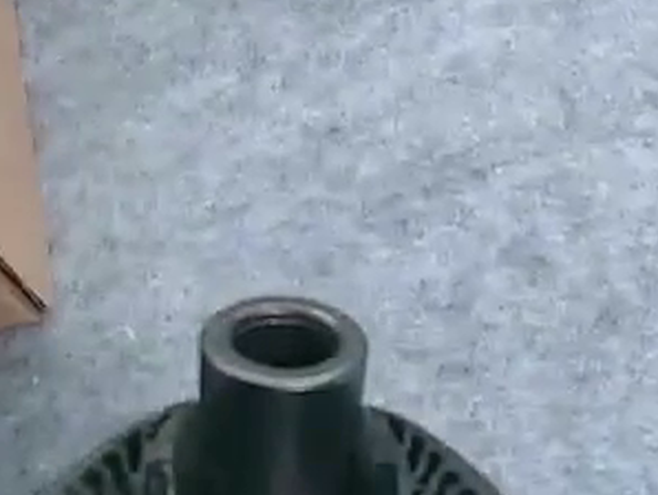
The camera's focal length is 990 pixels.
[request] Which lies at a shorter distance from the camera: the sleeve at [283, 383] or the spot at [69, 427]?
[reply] sleeve at [283, 383]
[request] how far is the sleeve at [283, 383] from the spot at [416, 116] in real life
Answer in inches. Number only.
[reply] 5.5
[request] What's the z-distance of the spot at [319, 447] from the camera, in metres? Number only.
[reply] 0.114
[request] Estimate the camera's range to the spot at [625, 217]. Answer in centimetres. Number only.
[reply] 21.8
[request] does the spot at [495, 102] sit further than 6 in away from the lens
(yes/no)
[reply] Yes.
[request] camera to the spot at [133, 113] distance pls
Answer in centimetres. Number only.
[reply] 25.2
